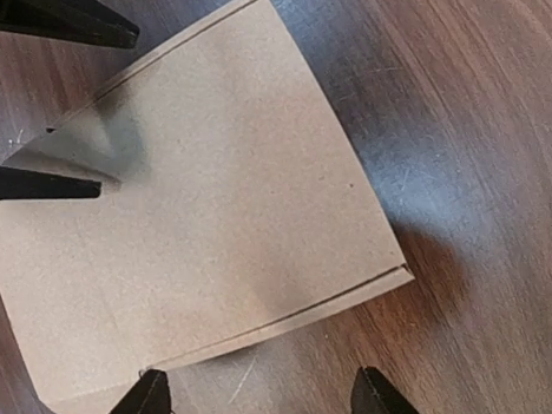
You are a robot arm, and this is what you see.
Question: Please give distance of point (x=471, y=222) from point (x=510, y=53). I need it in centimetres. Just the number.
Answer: 8.6

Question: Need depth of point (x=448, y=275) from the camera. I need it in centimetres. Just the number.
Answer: 17.5

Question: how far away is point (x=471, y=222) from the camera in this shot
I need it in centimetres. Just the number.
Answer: 17.2

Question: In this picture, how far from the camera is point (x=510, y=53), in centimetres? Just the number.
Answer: 16.6

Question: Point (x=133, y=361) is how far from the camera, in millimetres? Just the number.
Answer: 125

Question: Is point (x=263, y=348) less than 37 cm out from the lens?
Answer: yes

